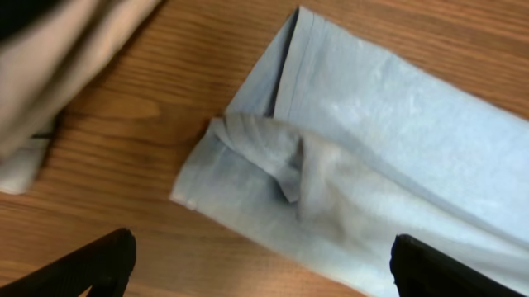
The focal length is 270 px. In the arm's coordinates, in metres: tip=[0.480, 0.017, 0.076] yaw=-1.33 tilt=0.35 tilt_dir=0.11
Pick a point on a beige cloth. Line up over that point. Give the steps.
Beige cloth: pixel (61, 50)
Going straight down, the gripper lands at: (258, 186)
Gap right in the picture ≈ -0.077 m
Gap up in the picture ≈ 0.069 m
Picture right, in the arm's axes = (cos(yaw), sin(yaw)) = (cos(-1.33), sin(-1.33)) = (0.238, -0.971)
Picture up, in the arm's axes = (-sin(yaw), cos(yaw)) = (0.971, 0.238)
Move = gap right * picture right + gap up * picture up = -0.077 * (0.238, -0.971) + 0.069 * (0.971, 0.238) = (0.049, 0.091) m
New position = tip + move = (0.480, 0.017) + (0.049, 0.091) = (0.529, 0.108) m
Distance to move = sqrt(0.049^2 + 0.091^2) = 0.103 m
Lined up already (within 0.02 m)? 0.103 >= 0.02, so no
